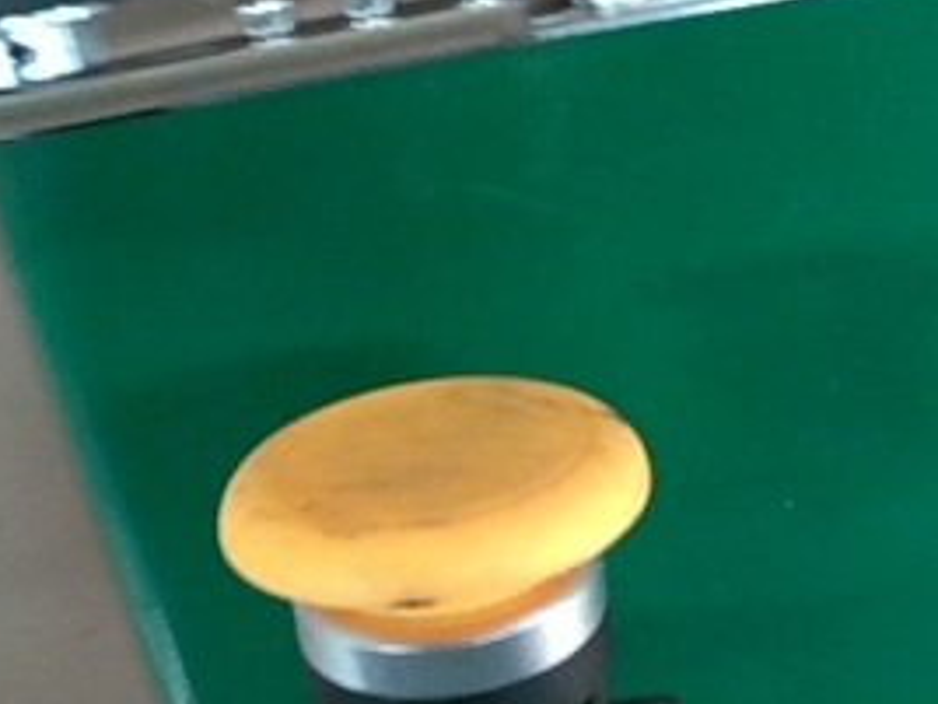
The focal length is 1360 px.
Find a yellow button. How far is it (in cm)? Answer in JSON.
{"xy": [421, 509], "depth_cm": 11.9}
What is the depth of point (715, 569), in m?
0.203
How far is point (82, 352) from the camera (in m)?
0.191
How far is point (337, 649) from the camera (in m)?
0.120
